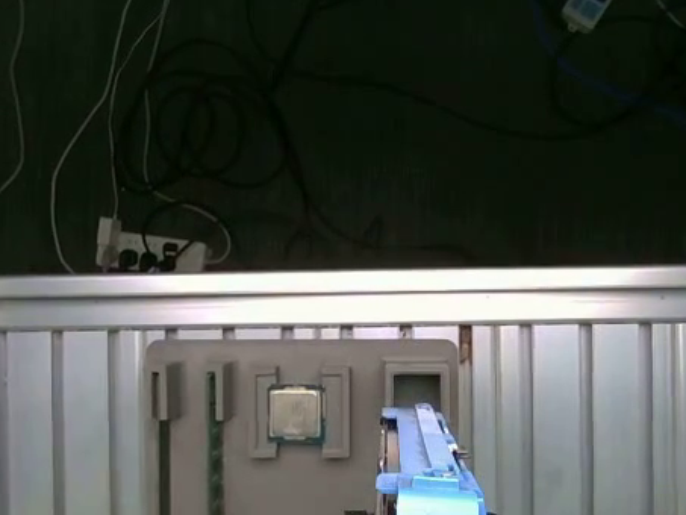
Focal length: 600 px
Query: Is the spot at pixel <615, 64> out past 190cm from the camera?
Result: No
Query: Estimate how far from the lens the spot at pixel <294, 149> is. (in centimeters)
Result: Estimated at 127.5cm.
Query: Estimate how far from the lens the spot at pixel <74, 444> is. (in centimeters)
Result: 41.4cm from the camera.
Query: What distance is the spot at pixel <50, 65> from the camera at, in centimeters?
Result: That's 135.1cm.
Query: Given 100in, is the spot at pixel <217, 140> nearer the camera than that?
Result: Yes
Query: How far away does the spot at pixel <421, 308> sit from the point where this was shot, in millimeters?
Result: The depth is 399mm.
